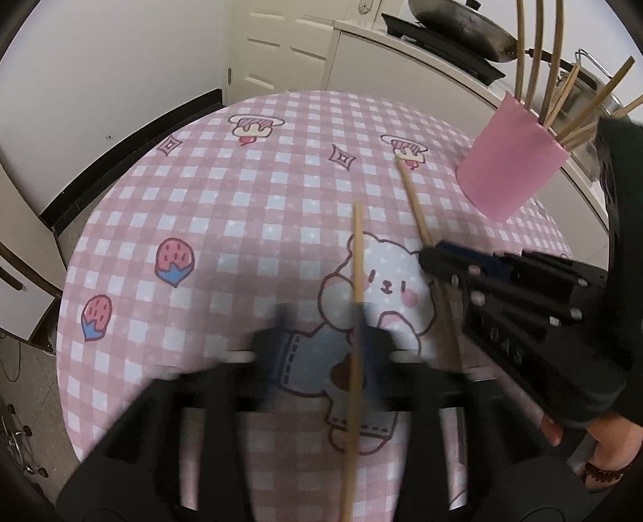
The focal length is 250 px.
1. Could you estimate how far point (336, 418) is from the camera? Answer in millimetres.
around 111 mm
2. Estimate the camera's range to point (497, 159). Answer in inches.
around 7 in
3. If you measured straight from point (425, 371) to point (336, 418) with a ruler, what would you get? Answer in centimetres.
around 6 cm
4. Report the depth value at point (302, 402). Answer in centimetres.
around 11 cm
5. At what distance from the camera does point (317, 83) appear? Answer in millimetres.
around 954 mm
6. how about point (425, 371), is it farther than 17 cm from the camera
no
